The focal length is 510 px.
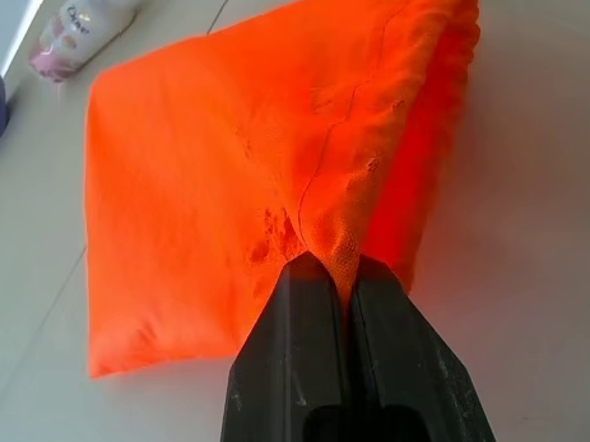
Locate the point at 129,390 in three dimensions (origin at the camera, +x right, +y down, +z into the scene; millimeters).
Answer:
(-70, 72, 210)

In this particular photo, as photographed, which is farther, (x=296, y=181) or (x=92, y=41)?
(x=92, y=41)

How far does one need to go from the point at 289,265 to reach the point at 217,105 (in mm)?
99

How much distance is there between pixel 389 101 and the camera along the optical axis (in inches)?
4.14

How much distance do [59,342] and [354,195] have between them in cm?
24.0

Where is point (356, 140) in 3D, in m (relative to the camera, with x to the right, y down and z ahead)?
(0.012, -0.016, 0.102)

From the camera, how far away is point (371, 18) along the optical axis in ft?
0.429

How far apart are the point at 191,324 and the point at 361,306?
0.336 feet

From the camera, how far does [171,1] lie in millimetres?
325

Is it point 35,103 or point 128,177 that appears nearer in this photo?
point 128,177

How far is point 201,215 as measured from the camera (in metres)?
0.167

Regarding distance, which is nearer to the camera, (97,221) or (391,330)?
(391,330)

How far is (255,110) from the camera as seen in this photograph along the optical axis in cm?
14.6

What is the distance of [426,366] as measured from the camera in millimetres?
66

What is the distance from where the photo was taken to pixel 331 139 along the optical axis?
0.360 feet

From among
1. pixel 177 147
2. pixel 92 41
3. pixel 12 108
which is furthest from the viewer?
pixel 12 108

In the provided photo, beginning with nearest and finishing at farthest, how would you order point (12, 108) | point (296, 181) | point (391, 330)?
1. point (391, 330)
2. point (296, 181)
3. point (12, 108)

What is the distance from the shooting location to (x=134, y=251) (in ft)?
0.657

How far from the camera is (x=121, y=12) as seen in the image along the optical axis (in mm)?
349

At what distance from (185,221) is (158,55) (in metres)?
0.083

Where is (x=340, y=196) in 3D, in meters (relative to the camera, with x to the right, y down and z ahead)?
(0.008, -0.004, 0.091)

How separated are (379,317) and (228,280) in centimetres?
8.1
